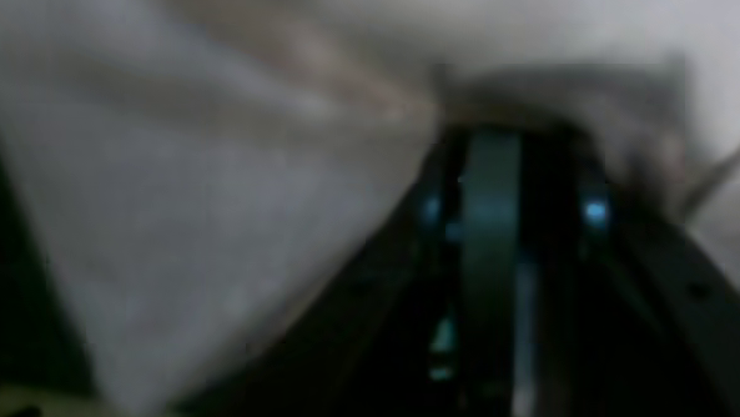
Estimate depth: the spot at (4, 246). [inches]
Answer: The depth is 6.1 inches.
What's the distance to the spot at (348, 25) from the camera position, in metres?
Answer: About 0.113 metres from the camera.
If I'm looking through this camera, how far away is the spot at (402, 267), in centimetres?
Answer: Around 8.8 centimetres.
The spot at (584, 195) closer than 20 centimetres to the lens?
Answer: Yes
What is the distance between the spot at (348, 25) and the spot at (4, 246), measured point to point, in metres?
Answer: Straight line: 0.087 metres.
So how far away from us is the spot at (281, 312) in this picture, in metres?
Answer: 0.140 metres.
